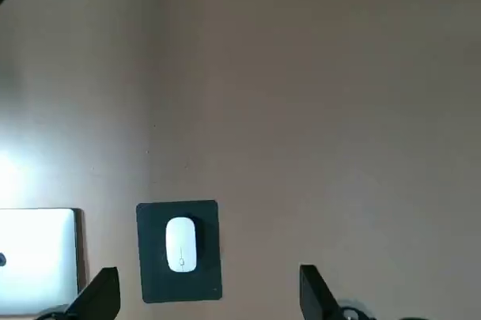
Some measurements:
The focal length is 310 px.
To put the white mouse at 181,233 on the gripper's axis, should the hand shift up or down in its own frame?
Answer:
Down.
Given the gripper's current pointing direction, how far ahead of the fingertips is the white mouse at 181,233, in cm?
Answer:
41.3 centimeters.
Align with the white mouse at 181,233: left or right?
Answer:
Left.
